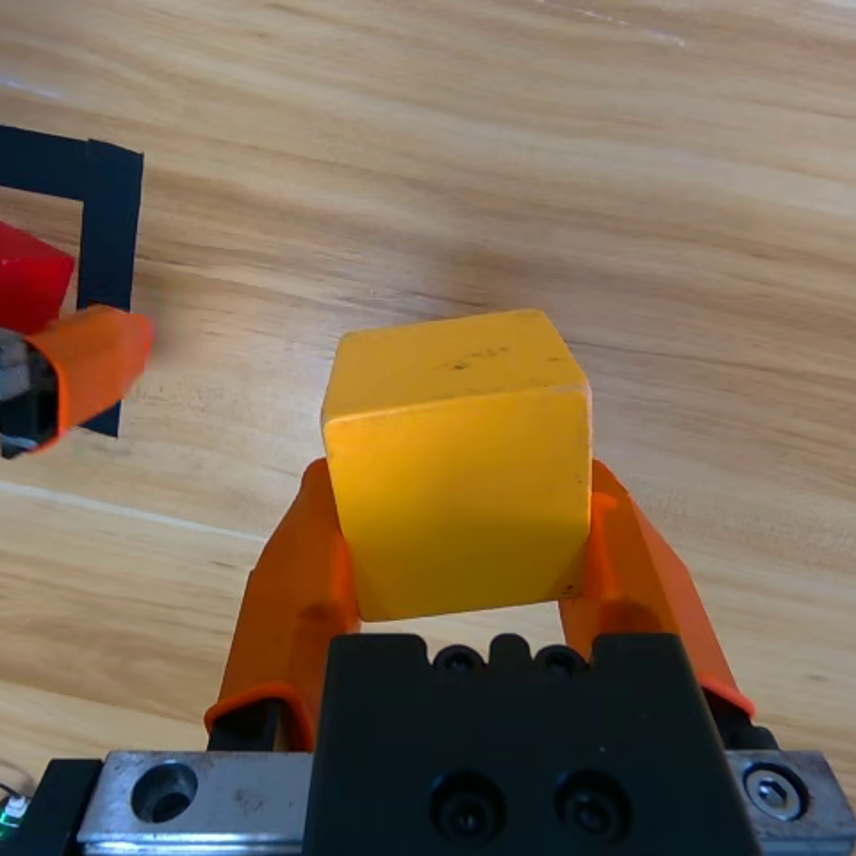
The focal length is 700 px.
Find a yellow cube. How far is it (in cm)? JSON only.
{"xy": [455, 419], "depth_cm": 11.0}
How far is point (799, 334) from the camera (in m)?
0.237
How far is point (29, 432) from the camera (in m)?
0.185
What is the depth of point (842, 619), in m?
0.263
